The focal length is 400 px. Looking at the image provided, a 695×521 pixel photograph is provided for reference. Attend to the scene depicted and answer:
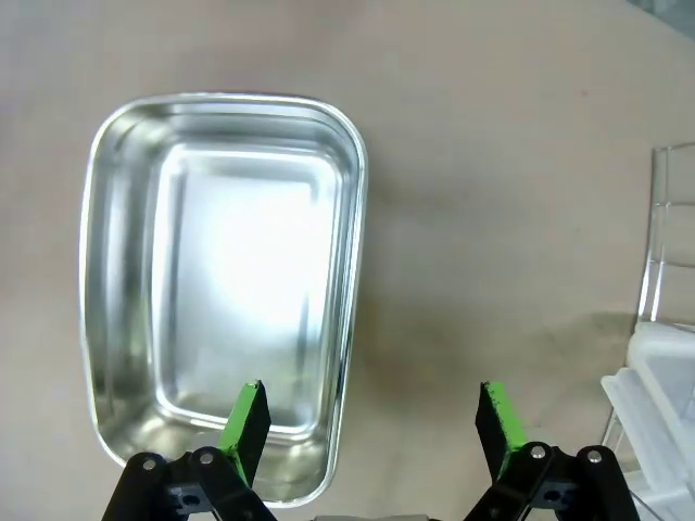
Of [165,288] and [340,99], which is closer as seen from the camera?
[340,99]

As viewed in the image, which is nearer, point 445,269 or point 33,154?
point 445,269

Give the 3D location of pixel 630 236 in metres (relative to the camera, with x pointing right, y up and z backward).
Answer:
(0.154, 0.020, -0.170)

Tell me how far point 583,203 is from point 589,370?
0.293ft

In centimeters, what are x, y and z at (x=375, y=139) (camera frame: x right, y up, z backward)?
(1.7, 6.5, -18.5)

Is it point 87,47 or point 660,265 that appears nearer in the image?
point 660,265

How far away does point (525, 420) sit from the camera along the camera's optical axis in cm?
18.9

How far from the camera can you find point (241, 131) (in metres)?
0.185

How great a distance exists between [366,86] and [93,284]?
0.555 feet

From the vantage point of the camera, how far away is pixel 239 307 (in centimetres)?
20.4

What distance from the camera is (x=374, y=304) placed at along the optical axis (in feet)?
0.636

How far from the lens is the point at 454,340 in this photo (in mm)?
190

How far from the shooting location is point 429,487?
201mm

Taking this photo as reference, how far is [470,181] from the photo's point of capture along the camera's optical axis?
0.181m

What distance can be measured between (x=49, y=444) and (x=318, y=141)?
0.319 metres

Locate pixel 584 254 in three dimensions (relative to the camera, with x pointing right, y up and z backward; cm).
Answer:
(12.5, 0.9, -17.6)

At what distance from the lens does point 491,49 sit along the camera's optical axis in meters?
0.171

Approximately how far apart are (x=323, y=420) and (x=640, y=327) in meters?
0.182

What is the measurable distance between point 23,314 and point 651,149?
0.430m

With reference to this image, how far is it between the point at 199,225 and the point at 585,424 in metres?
0.244

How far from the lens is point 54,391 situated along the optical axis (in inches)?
9.26
